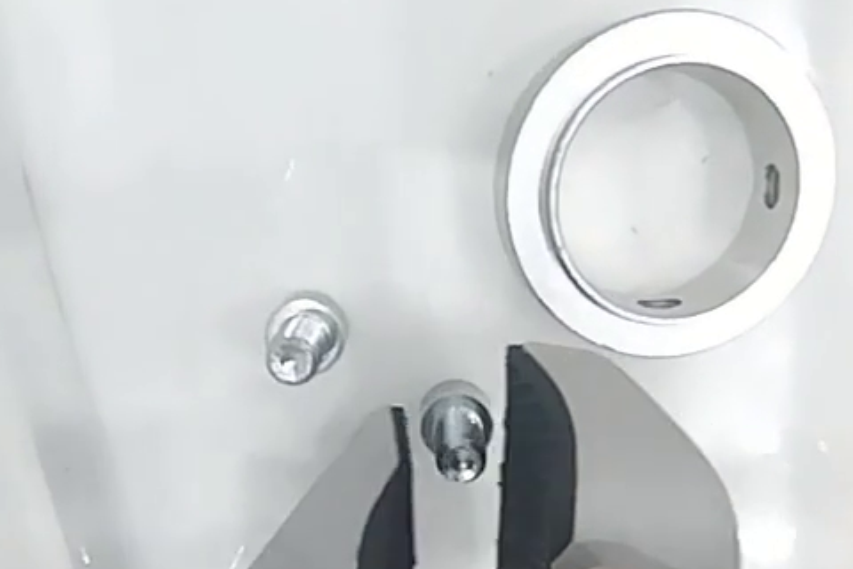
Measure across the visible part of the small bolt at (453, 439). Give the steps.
True size ≈ 1.7 cm
Edges: (446, 481), (463, 381)
Size in pixels = sqrt((463 - 446)^2 + (481 - 381)^2) = 101 px
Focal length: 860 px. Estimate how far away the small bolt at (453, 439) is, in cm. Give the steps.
Depth = focal length * true size / size in pixels = 860 * 1.7 / 101 = 14.5 cm
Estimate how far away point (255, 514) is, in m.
0.156
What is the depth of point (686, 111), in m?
0.139
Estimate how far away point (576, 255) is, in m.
0.145
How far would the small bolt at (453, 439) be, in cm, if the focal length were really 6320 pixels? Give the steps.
Depth = focal length * true size / size in pixels = 6320 * 1.7 / 101 = 106.4 cm
